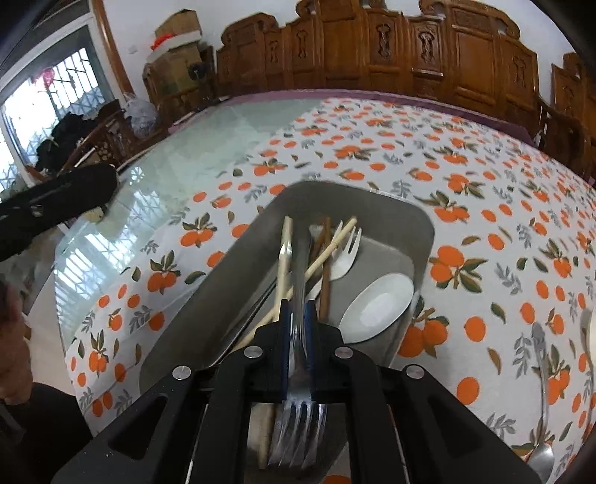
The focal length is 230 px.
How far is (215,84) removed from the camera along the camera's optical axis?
1.428m

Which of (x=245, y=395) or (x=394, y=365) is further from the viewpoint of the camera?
(x=394, y=365)

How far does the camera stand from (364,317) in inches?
5.80

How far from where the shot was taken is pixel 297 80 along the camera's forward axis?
3.650 feet

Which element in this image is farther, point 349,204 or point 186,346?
point 349,204

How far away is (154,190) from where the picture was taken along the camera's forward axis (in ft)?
1.284

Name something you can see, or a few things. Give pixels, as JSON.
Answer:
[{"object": "metal fork", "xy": [298, 427]}]

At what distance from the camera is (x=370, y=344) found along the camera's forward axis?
145 millimetres

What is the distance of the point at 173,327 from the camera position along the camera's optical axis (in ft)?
0.409

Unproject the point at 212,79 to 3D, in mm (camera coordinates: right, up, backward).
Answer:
(-676, 1388, -1378)

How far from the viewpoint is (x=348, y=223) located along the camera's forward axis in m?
0.179

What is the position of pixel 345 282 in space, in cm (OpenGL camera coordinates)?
(3.9, -2.5, -17.8)

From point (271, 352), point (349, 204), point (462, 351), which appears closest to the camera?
point (271, 352)

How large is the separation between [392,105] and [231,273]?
0.532 metres

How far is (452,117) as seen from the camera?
369 millimetres

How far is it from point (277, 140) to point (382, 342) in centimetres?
36.8

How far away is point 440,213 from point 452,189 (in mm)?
55
